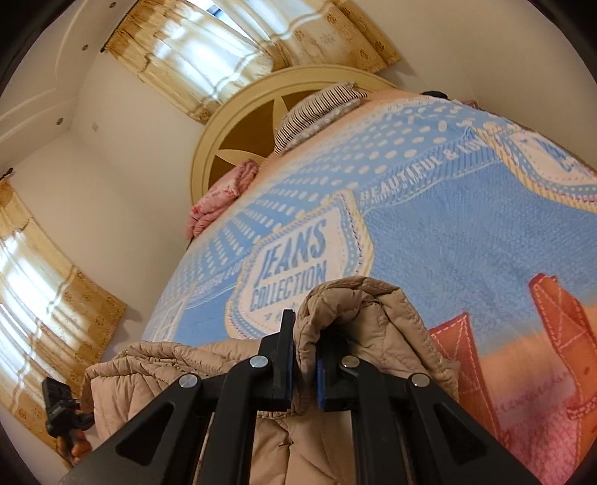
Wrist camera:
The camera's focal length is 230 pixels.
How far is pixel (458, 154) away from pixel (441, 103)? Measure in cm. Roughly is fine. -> 38cm
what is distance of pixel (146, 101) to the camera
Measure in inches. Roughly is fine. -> 48in
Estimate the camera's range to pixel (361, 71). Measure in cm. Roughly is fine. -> 102cm
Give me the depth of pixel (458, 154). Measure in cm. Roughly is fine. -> 30cm
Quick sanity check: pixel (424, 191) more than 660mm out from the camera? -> no
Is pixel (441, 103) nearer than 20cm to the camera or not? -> no
